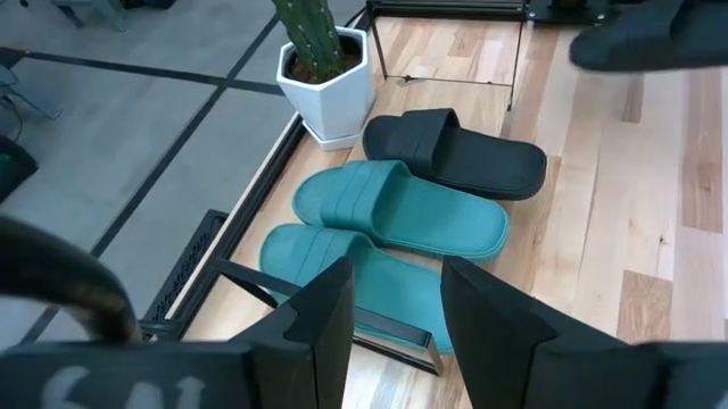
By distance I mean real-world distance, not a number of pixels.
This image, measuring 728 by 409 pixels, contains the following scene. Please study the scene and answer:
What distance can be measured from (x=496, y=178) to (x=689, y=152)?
0.898 feet

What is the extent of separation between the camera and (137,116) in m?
2.180

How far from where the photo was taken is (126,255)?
5.376 ft

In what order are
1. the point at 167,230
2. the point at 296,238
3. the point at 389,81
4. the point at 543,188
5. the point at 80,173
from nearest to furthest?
the point at 296,238 → the point at 543,188 → the point at 389,81 → the point at 167,230 → the point at 80,173

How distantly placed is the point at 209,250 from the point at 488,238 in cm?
38.3

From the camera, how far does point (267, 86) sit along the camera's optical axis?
2.068 m

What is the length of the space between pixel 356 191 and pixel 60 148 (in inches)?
98.79

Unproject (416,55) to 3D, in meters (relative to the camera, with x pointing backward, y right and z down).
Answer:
(-0.687, 0.094, -0.287)

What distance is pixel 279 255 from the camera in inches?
16.74

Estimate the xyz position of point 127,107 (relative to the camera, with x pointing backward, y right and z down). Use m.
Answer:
(-2.249, -1.471, -0.622)

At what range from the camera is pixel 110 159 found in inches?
79.48

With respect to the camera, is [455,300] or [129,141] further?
[129,141]

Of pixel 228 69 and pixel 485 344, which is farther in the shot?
pixel 228 69

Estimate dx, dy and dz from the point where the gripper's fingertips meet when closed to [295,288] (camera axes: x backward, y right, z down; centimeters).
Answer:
(-21.6, -7.3, 5.2)

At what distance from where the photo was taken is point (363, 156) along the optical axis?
53.2 cm

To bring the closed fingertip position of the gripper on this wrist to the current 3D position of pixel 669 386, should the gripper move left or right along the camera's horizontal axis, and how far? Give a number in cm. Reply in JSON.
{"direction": "right", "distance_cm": 2.0}

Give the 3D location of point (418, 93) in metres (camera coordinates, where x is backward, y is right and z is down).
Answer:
(-0.575, 0.080, -0.179)

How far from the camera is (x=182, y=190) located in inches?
70.00

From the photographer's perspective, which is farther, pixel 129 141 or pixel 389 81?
pixel 129 141

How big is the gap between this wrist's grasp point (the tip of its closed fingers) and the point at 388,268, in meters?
0.302

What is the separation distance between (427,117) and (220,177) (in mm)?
1523

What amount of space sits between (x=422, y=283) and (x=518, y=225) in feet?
0.566

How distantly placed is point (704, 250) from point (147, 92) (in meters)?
2.683

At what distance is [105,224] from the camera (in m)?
1.765

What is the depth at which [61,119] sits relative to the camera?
2322 mm

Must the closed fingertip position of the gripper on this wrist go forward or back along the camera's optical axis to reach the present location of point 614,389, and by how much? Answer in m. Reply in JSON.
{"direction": "back", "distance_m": 0.067}

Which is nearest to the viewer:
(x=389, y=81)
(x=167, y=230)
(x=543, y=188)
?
(x=543, y=188)
